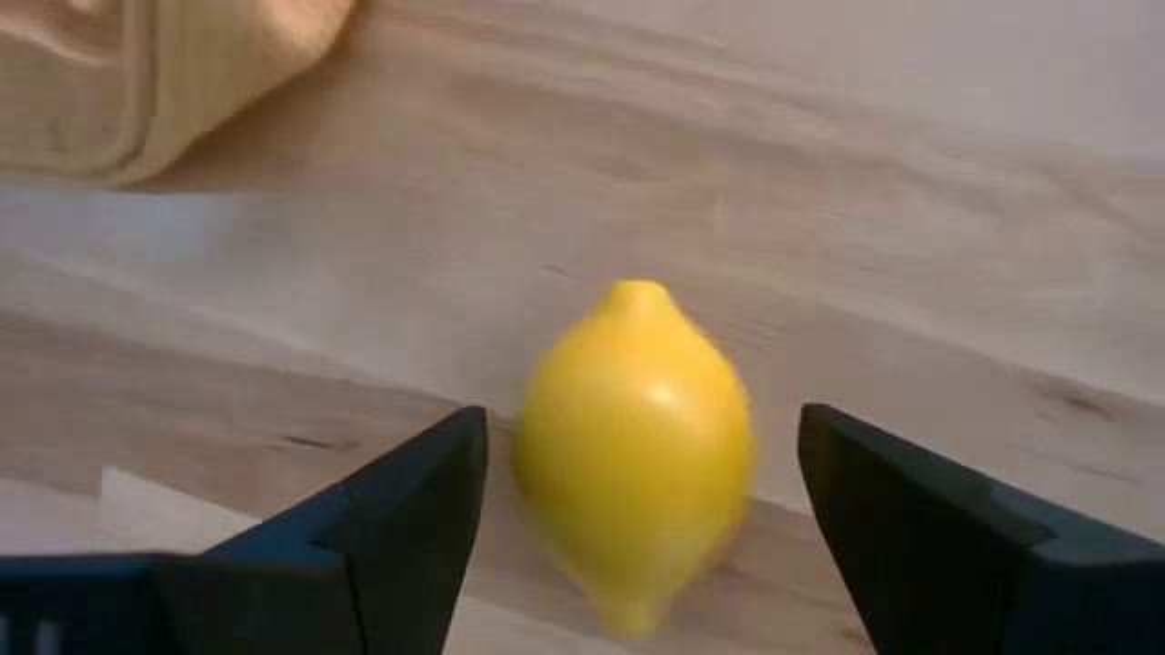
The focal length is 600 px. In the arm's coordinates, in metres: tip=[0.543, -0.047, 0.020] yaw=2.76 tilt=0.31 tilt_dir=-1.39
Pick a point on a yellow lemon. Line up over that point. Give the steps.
Yellow lemon: at (634, 446)
Where the gripper would land: (652, 434)
Error right in the picture ≈ -0.002 m
Error up in the picture ≈ 0.000 m
Picture right, in the arm's axes = (cos(yaw), sin(yaw)) = (cos(2.76), sin(2.76)) = (-0.928, 0.372)
Picture up, in the arm's axes = (-sin(yaw), cos(yaw)) = (-0.372, -0.928)
Move = error right · picture right + error up · picture up = -0.002 · (-0.928, 0.372) + 0.000 · (-0.372, -0.928) = (0.002, -0.001) m
New position = tip + move = (0.543, -0.047) + (0.002, -0.001) = (0.545, -0.048) m
Distance to move = √(0.002² + (-0.001)²) = 0.002 m
Lined up before the move (within 0.02 m)? 0.002 < 0.02, so yes
